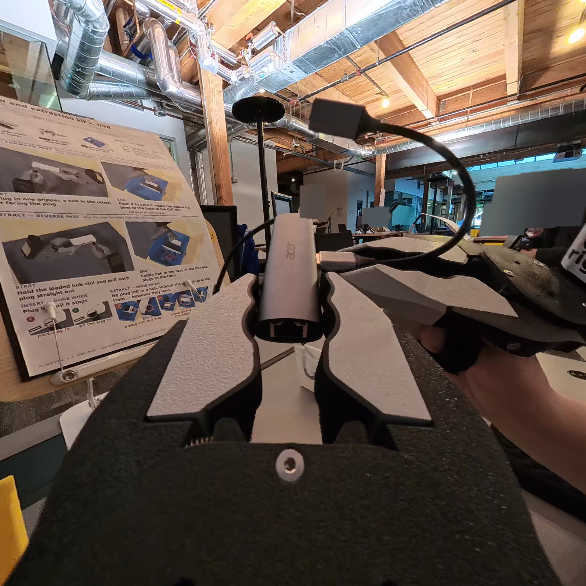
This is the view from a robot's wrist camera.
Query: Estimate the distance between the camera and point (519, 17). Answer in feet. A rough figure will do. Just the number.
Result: 9
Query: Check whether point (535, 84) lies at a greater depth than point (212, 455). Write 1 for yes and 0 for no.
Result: 1
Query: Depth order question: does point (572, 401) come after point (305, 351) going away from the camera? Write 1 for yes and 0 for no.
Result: 0
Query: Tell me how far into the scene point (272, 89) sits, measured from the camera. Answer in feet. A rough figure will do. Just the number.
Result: 9
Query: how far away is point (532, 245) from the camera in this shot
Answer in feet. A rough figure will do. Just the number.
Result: 5
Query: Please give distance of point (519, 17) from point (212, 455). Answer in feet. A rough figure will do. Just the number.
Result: 15
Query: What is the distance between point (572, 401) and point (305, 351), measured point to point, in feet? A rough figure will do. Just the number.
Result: 1
